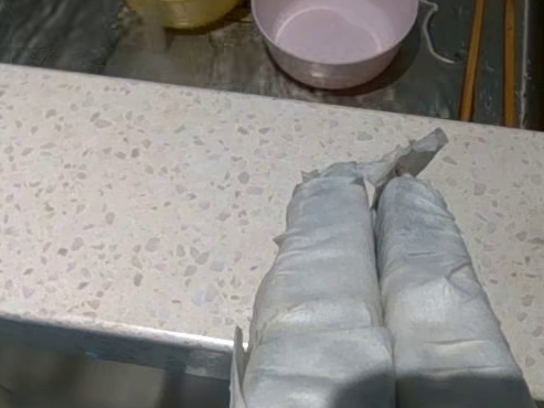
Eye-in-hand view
front-most of the point at (x=59, y=52), the point at (x=33, y=94): the point at (x=33, y=94)
the point at (x=42, y=243) camera range: 25.3 cm
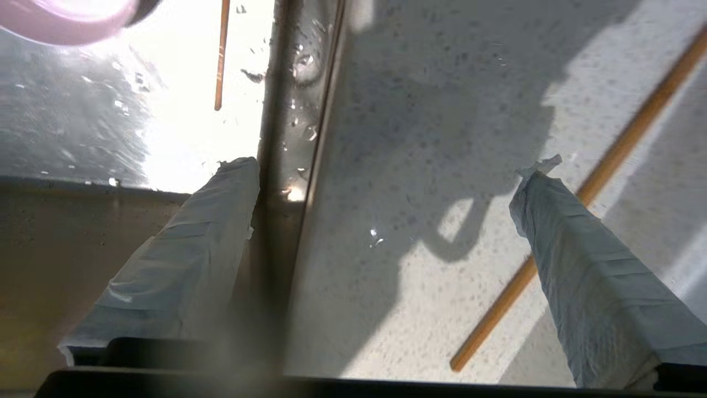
front-most of the point at (x=562, y=140), the point at (x=197, y=148): the point at (x=562, y=140)
the point at (x=339, y=74) camera range: 13.5 cm
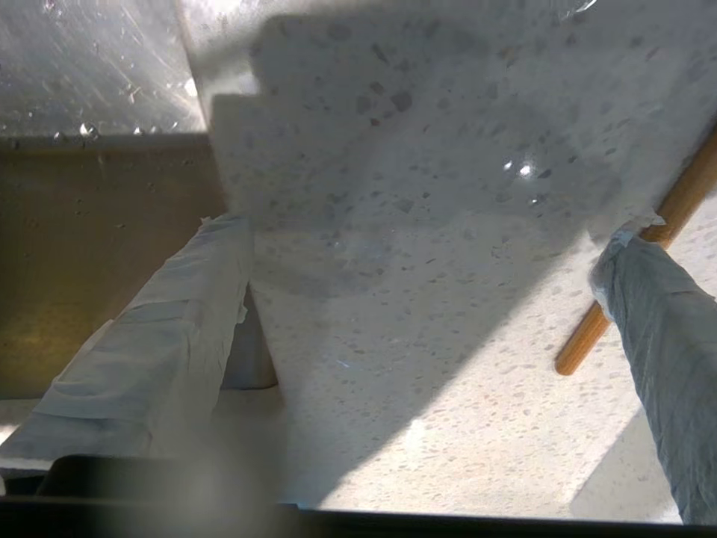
front-most of the point at (x=302, y=427), the point at (x=576, y=26): the point at (x=576, y=26)
the point at (x=616, y=227) camera range: 13.5 cm
